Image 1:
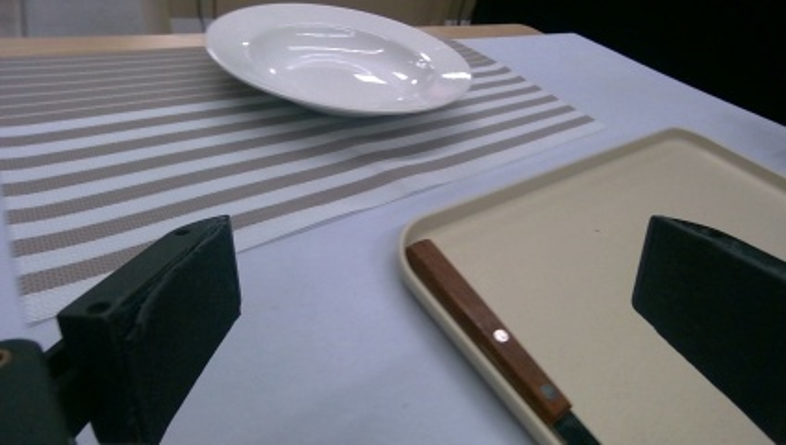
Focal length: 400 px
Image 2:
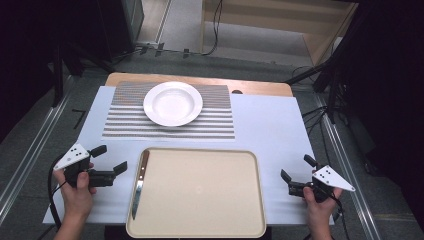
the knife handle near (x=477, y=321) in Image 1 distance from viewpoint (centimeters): 17.5
